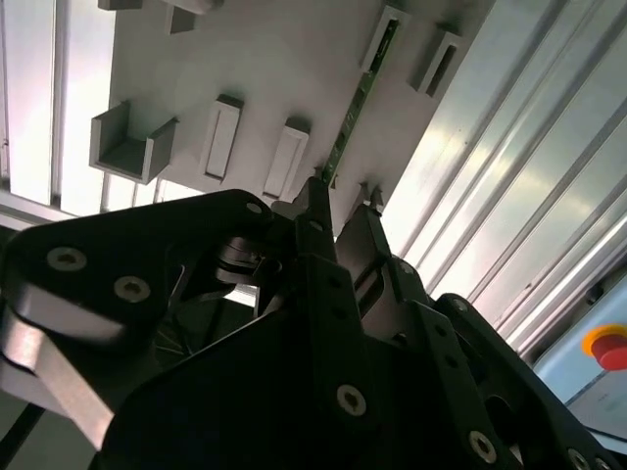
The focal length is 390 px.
In this image, the depth of the surface at (238, 135) is roughly 26.6 cm.
In this image, the depth of the surface at (378, 142) is roughly 26.5 cm.
In this image, the depth of the surface at (474, 187) is roughly 28.7 cm.
In this image, the depth of the surface at (92, 342) is roughly 6.8 cm.
In this image, the depth of the surface at (132, 244) is roughly 8.1 cm.
In this image, the depth of the surface at (361, 34) is roughly 23.1 cm.
In this image, the depth of the surface at (229, 354) is roughly 7.2 cm.
Measured in 3D, the distance from the surface at (92, 342) to the surface at (474, 187) is 27.6 cm.
